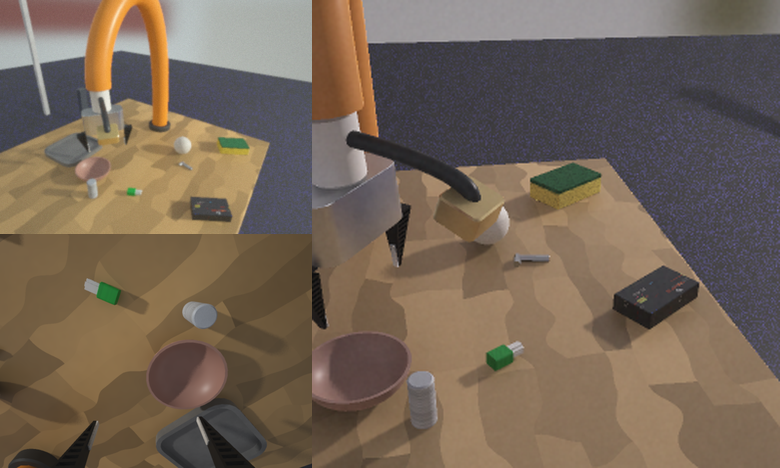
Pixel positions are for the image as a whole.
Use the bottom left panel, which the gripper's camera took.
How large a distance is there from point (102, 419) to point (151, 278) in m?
0.225

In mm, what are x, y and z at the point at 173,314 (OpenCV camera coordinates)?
(20, -45, 172)

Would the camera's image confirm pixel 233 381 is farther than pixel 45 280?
Yes

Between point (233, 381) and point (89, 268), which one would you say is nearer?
point (89, 268)

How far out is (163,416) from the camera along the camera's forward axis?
23.2 centimetres

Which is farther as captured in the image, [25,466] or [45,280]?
[25,466]

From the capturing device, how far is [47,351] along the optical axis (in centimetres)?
18.4

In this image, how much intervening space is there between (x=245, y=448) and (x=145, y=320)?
0.924 feet

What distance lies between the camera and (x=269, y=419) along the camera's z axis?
239 millimetres

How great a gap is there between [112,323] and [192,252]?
0.385 ft

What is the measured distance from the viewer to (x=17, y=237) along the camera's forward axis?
5.38 inches

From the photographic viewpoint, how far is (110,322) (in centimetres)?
17.2

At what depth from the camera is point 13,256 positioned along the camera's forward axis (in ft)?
0.468

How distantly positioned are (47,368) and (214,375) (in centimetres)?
23.1

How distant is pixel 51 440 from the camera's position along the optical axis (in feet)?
0.813

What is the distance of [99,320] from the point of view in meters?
0.171

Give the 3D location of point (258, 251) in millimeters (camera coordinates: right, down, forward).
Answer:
(104, -102, 152)
